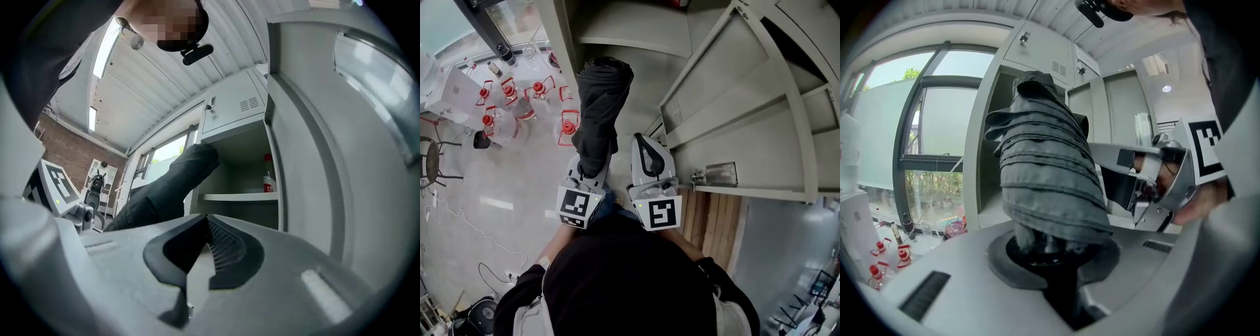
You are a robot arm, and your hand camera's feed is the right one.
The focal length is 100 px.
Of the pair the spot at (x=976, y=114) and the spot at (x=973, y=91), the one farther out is the spot at (x=973, y=91).
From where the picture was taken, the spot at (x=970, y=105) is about 73.8 cm away.
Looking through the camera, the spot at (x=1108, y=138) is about 22.4 cm away.
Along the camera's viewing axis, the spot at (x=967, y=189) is 17.7 cm out.
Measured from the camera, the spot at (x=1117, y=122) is 21.8 cm away.
